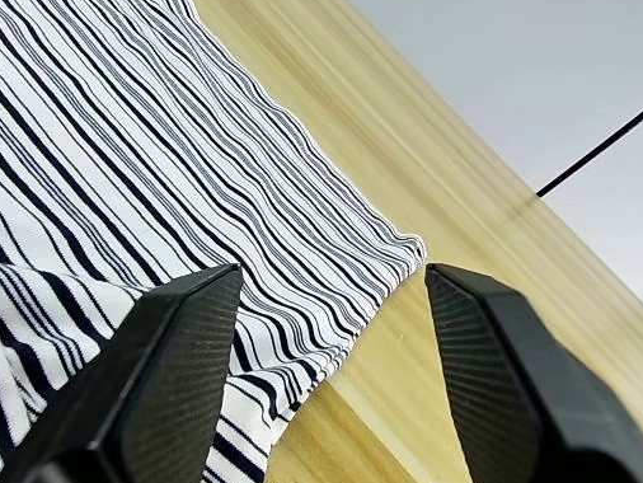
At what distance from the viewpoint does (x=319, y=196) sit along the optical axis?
0.884ft

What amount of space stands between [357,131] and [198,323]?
349 mm

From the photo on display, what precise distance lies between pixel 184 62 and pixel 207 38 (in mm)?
59

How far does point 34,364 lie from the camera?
10.2 cm

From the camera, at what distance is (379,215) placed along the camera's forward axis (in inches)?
11.82

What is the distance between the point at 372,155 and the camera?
0.375 meters

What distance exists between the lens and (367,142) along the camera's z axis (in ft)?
1.283

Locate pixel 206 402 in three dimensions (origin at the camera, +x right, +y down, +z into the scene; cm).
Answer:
(-2.4, 3.3, 8.0)

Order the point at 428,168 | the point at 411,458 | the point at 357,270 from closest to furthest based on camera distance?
the point at 411,458 → the point at 357,270 → the point at 428,168

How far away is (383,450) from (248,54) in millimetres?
331

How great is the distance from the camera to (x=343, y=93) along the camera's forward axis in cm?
44.4

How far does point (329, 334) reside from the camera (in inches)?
7.21

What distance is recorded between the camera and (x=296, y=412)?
0.149 meters

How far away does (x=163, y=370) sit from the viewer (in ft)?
0.208

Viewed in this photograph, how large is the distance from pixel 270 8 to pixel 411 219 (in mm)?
333

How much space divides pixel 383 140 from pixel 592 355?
317 mm

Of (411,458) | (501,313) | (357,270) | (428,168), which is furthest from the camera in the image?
(428,168)

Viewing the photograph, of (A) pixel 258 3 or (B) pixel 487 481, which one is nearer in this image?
(B) pixel 487 481

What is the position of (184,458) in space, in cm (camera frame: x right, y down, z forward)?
(-2.5, 3.9, 7.0)

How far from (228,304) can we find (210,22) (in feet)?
1.088

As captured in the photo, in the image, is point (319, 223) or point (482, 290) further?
point (319, 223)

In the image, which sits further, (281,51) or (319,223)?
(281,51)

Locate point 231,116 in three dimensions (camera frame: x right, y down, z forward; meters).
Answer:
(-0.061, -0.086, 0.272)
